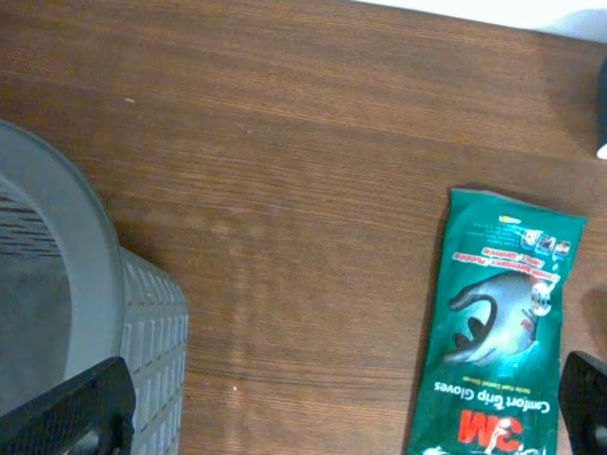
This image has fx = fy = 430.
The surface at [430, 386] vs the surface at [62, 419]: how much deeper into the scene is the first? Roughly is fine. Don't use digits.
Thirteen inches

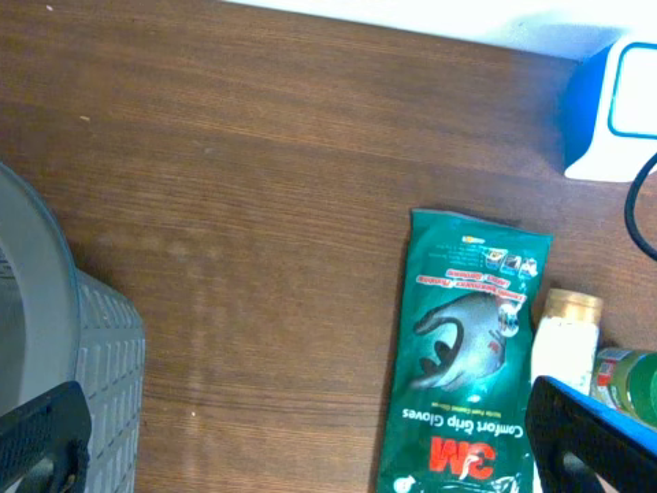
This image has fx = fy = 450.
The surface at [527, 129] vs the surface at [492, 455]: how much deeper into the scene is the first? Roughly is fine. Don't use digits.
Three inches

